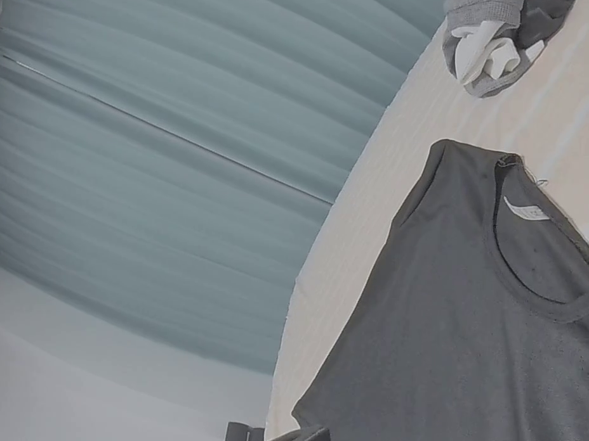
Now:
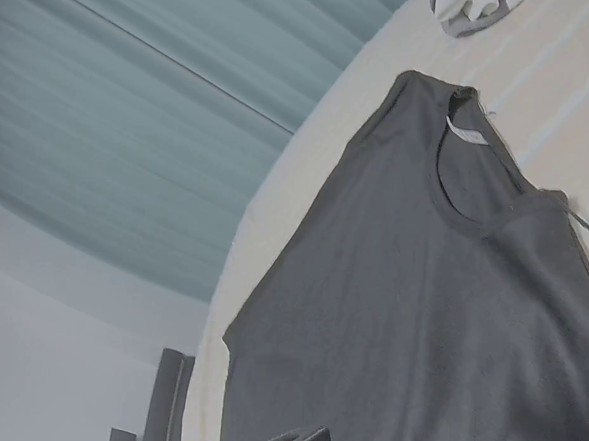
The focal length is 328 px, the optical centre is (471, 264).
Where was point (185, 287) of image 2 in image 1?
[245, 361]
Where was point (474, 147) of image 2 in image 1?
[535, 224]
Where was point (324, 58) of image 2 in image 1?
[346, 126]
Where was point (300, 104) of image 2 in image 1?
[330, 173]
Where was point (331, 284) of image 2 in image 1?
[405, 371]
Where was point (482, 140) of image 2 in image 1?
[542, 215]
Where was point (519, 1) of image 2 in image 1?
[539, 51]
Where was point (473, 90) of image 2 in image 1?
[516, 157]
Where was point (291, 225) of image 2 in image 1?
[346, 304]
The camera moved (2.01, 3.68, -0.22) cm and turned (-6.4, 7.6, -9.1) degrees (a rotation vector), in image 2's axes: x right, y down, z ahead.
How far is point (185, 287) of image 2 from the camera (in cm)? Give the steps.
Match in image 1: (245, 361)
Lens distortion: too large to triangulate
Depth by eye: about 197.1 cm
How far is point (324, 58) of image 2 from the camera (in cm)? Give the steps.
Match in image 1: (346, 126)
Lens distortion: too large to triangulate
Depth by eye: about 132.8 cm
